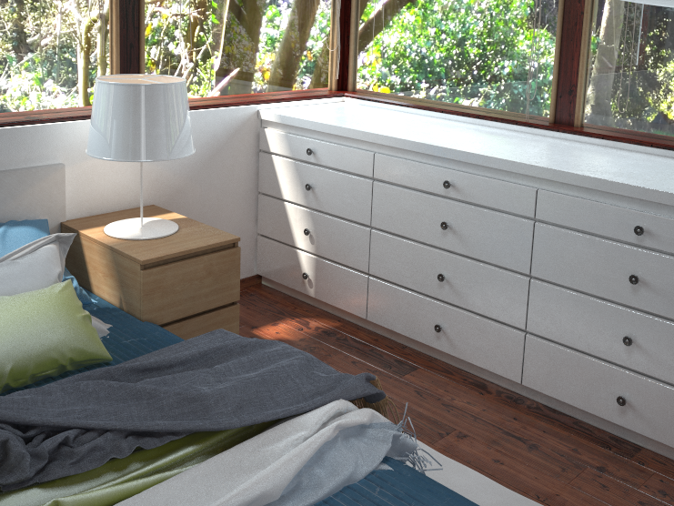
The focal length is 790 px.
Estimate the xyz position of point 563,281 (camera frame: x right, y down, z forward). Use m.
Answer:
(0.79, 0.10, 2.80)

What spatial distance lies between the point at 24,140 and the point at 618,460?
2.39m

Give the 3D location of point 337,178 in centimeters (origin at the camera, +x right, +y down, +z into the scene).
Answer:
(0, -33, 348)

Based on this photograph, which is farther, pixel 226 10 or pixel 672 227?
pixel 226 10

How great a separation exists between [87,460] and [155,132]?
1309mm

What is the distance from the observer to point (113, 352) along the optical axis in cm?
260

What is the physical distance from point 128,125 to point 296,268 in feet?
4.10

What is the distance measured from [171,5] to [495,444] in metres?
2.25

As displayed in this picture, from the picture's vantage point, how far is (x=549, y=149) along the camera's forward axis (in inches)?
121

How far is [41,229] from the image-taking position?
9.81 ft

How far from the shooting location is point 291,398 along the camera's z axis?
7.00 ft

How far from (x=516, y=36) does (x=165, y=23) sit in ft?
5.21

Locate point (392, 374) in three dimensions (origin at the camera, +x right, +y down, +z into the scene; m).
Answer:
(0.22, 0.46, 3.19)

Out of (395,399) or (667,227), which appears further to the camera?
(395,399)

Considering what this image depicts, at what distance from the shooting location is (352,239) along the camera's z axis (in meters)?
3.50

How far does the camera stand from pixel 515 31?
3499 millimetres

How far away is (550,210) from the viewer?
2.77 m

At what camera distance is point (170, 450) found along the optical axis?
198 centimetres

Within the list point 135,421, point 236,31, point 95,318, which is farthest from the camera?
point 236,31

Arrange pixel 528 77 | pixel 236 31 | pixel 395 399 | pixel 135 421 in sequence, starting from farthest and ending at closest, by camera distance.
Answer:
1. pixel 236 31
2. pixel 528 77
3. pixel 395 399
4. pixel 135 421

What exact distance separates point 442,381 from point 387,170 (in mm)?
857

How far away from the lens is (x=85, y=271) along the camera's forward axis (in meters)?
3.10

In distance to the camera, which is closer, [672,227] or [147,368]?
[147,368]
